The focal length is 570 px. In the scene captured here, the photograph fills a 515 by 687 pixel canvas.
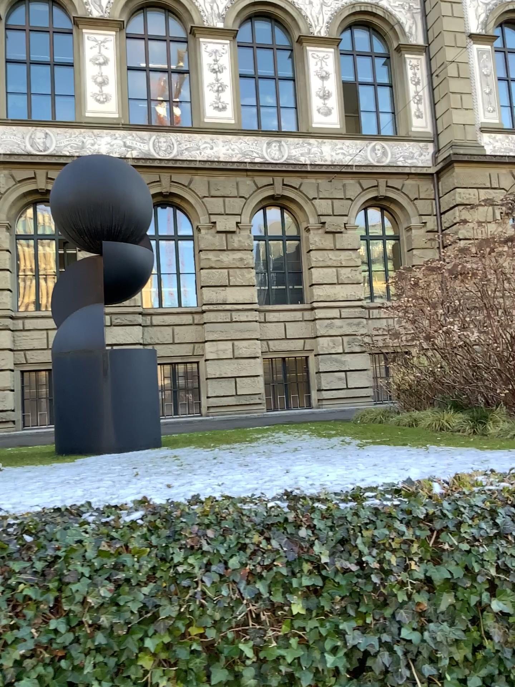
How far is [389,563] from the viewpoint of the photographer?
2223 millimetres

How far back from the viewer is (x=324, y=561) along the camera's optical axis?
214cm

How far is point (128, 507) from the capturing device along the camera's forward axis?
2438 millimetres

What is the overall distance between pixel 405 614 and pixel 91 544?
1200 millimetres

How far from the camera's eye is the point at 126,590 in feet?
6.49

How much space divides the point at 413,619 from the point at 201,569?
2.70ft

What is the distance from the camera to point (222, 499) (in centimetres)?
254

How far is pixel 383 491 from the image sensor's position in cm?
265

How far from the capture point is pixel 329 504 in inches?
94.8

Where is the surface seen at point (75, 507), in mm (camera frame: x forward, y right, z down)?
(2465, -785, 741)

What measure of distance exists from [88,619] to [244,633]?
55 centimetres

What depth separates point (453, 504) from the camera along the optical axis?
8.13 feet

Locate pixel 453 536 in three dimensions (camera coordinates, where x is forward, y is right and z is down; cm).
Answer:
(234, 81, 83)

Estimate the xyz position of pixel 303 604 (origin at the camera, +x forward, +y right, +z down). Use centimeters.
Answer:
(208, 17, 98)

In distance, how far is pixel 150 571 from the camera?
203 centimetres
